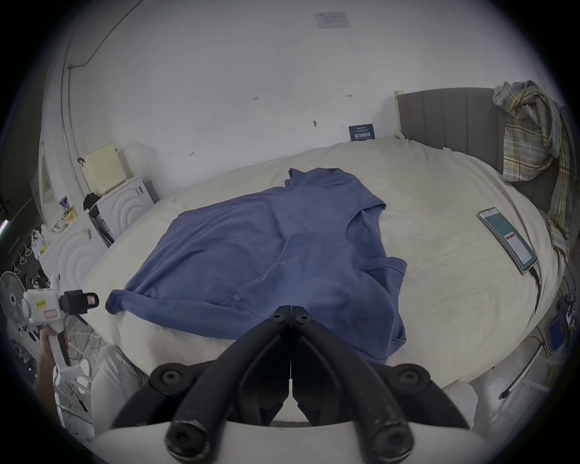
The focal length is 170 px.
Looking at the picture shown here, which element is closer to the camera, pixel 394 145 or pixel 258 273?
pixel 258 273

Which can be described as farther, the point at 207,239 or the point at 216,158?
the point at 216,158

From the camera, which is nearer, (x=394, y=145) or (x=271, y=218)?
(x=271, y=218)

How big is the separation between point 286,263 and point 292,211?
0.158 metres

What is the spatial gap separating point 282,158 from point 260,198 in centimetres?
63.6

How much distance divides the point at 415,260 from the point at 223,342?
28.1cm

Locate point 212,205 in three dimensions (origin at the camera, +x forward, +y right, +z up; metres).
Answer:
(0.553, -0.270, 0.092)

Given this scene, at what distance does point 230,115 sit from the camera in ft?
3.215

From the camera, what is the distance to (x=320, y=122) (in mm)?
981

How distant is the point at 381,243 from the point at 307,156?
29.39 inches

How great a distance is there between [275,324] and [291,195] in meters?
0.388

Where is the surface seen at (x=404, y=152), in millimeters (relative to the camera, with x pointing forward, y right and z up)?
(553, 470, 328)

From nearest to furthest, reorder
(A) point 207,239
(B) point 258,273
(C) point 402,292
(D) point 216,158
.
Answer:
1. (C) point 402,292
2. (B) point 258,273
3. (A) point 207,239
4. (D) point 216,158

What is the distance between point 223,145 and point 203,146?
17.8 centimetres

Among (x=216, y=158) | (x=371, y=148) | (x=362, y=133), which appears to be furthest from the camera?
(x=216, y=158)

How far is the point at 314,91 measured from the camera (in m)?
0.857

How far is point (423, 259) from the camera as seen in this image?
0.197 m

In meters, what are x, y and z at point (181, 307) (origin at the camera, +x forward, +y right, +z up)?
(0.205, -0.160, -0.110)

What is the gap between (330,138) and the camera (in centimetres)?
103.5

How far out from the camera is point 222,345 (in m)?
0.173

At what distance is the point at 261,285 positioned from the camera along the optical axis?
0.737ft

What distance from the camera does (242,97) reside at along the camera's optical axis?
903 mm

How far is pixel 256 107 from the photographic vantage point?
94.3 centimetres
